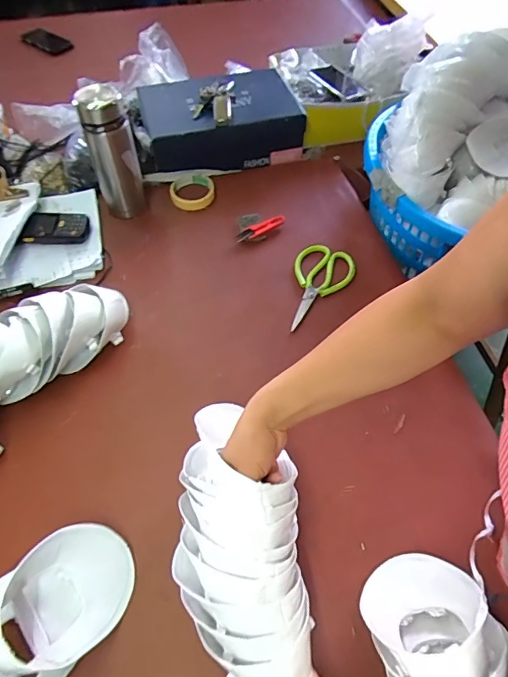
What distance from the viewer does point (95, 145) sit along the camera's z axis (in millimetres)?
766

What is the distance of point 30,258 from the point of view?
0.811 m

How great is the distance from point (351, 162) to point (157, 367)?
2.077ft

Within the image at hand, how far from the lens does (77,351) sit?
26.85 inches

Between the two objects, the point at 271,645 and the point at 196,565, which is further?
the point at 196,565

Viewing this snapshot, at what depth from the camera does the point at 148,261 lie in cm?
82.0

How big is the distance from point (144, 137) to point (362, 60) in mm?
509

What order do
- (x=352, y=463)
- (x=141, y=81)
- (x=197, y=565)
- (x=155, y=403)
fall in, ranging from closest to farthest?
(x=197, y=565) → (x=352, y=463) → (x=155, y=403) → (x=141, y=81)

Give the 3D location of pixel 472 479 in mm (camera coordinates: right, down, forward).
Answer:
(301, 195, 631)

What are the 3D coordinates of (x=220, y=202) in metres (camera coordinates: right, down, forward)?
(-0.067, -0.268, 0.905)

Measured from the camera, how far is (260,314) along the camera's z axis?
75.7cm

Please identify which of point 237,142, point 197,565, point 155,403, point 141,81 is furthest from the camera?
point 141,81

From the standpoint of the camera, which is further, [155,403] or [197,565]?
[155,403]

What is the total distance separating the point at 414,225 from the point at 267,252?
254 mm

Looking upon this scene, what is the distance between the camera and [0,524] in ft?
1.910

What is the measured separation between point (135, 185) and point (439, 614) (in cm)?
81.0

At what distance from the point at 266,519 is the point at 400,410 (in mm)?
281

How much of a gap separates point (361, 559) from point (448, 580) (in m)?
0.099

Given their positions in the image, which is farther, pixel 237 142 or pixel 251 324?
pixel 237 142

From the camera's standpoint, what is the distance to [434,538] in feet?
1.934

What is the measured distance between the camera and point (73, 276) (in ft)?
2.624

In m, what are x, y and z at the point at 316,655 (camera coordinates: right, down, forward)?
(0.064, 0.326, 0.470)

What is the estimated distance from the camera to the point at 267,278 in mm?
788
